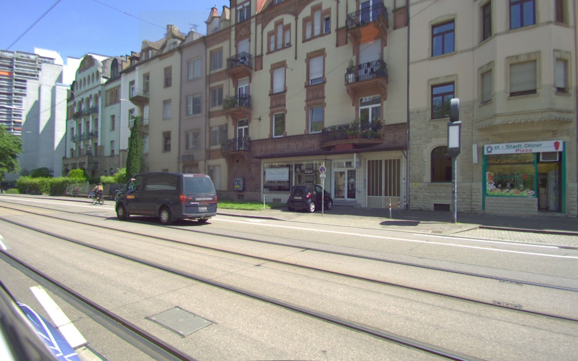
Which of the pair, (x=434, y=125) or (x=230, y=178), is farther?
(x=434, y=125)

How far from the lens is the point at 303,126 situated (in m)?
22.2

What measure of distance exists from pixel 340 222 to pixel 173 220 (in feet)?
21.5

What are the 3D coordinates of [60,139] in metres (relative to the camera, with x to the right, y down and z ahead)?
(-41.82, -7.21, 56.03)

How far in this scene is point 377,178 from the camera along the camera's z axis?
18.9 m

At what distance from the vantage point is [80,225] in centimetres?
895

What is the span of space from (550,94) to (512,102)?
132cm

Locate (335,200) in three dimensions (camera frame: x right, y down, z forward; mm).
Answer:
(3392, 1367, 19823)

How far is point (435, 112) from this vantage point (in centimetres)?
1713

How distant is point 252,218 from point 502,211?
12.3m

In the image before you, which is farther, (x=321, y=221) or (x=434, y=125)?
(x=434, y=125)

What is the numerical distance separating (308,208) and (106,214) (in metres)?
10.0

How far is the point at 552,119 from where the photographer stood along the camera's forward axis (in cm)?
1336

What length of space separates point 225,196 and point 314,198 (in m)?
6.95

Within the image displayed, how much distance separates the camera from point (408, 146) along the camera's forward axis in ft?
58.0

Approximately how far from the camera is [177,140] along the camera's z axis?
2942 centimetres

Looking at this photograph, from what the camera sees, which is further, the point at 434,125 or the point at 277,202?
the point at 277,202

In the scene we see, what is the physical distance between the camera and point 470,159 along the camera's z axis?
15.8m

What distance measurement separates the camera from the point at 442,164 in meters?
22.3

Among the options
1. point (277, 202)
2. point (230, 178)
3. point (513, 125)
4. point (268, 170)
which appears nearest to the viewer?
point (230, 178)

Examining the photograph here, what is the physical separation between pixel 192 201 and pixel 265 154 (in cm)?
1379

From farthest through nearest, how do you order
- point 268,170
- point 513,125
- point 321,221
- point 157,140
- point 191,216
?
point 157,140, point 268,170, point 513,125, point 321,221, point 191,216

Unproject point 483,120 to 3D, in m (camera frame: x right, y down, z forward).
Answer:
(9.99, -2.91, 15.11)
